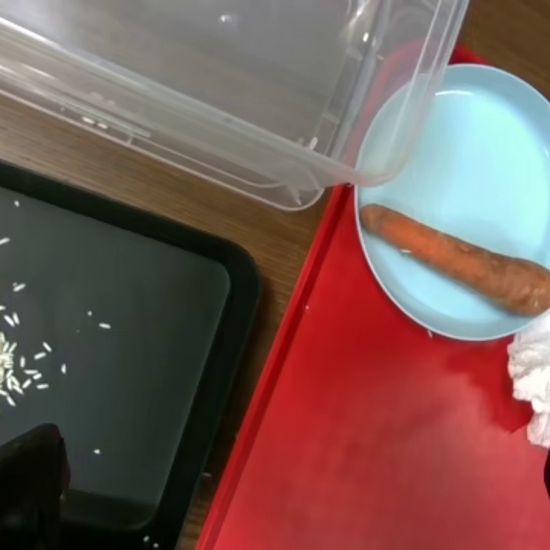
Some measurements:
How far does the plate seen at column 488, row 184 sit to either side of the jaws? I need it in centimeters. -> right 12.6
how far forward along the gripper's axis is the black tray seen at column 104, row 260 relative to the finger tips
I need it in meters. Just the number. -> 0.184
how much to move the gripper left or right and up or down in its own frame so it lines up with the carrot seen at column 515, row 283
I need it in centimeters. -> right 13.3, down 7.3
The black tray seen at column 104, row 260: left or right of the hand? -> left
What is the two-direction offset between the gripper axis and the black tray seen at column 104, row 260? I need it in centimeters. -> left 11.6, down 4.3
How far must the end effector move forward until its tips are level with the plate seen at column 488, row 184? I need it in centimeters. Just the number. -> 27.6
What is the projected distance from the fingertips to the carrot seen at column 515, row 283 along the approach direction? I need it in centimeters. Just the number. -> 21.6
